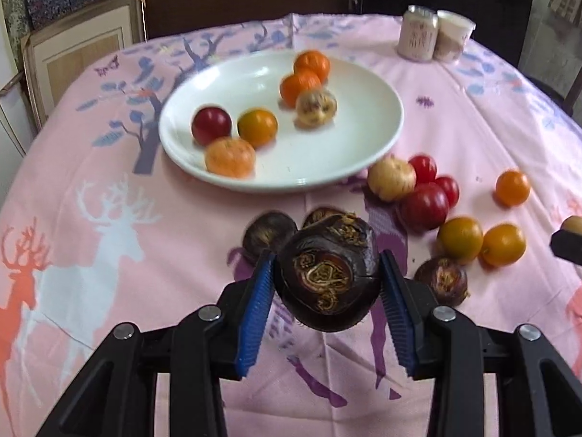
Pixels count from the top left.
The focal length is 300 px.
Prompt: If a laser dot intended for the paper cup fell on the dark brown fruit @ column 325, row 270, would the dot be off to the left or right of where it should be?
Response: left

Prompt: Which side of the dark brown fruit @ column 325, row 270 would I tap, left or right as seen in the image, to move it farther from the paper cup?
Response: right

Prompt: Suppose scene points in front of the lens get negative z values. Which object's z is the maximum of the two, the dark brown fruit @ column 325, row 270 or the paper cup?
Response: the dark brown fruit

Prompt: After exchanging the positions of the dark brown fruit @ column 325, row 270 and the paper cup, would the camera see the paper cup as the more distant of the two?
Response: no

